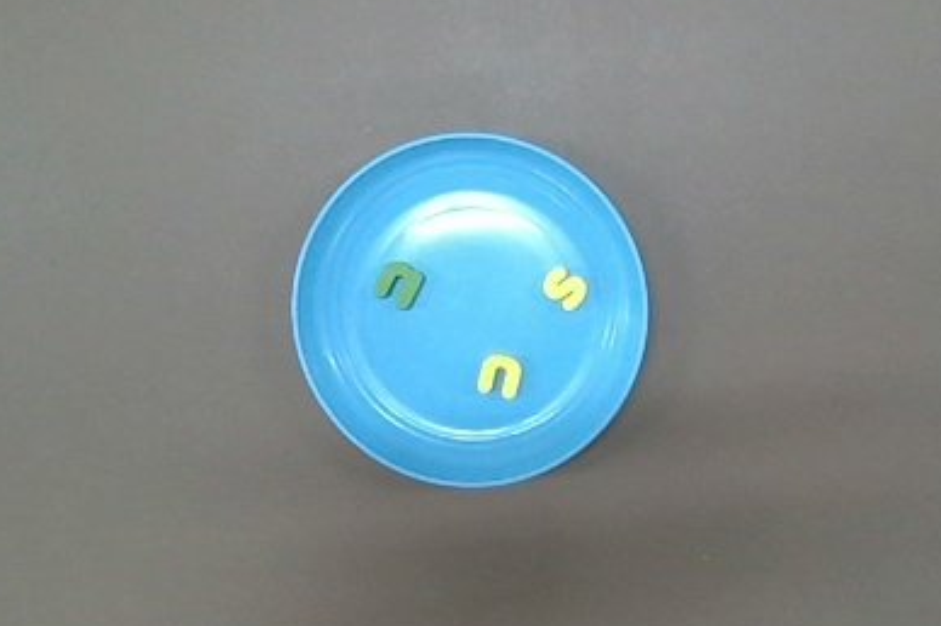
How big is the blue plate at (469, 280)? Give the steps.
Real size: about 19.7 cm
Edge pixels: (469, 134), (469, 486)
Apparent size = 486 - 134 = 352 px
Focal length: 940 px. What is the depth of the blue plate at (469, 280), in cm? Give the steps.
Distance = focal length * real size / apparent size = 940 * 19.7 / 352 = 52.6 cm
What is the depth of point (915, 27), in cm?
52.6
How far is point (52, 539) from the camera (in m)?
0.565
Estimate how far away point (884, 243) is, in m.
0.539
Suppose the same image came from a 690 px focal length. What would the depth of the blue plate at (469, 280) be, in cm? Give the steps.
Distance = focal length * real size / apparent size = 690 * 19.7 / 352 = 38.6 cm
